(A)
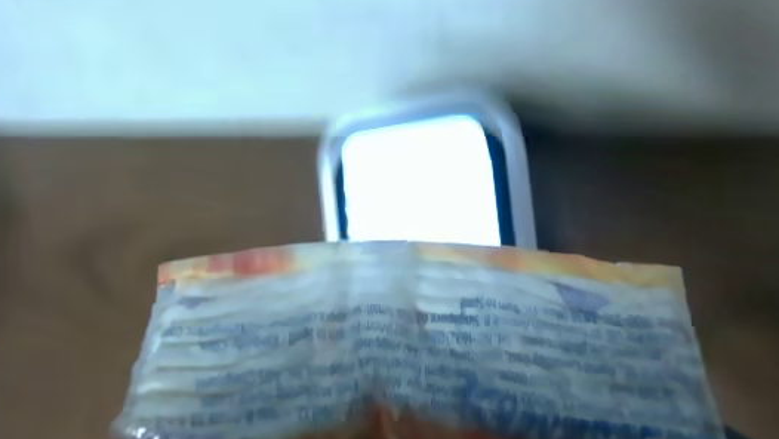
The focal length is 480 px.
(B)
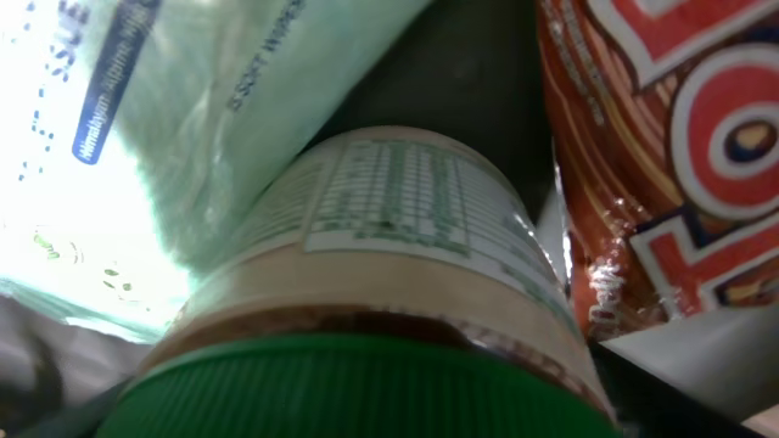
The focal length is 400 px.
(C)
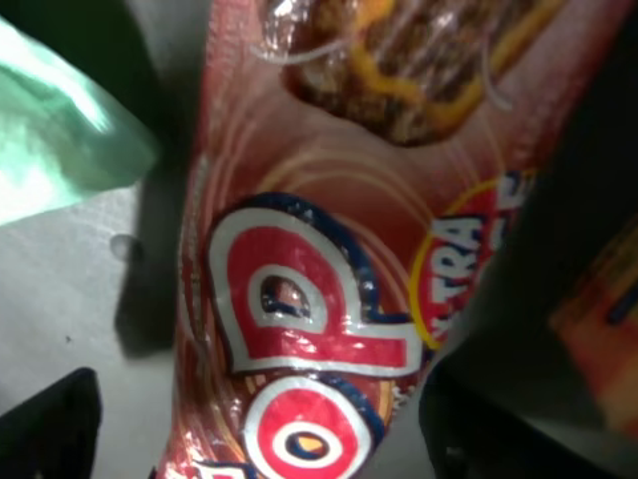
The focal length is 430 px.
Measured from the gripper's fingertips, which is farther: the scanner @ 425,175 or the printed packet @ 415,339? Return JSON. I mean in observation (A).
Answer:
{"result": "scanner"}
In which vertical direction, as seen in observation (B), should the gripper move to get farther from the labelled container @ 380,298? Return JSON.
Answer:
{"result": "down"}
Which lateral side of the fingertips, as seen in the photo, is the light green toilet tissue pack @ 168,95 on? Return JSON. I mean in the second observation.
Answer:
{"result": "left"}
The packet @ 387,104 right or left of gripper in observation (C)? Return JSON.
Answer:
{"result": "right"}
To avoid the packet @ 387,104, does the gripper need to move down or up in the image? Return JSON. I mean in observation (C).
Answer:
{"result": "down"}
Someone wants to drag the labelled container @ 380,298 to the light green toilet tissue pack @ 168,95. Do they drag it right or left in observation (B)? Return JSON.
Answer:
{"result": "left"}
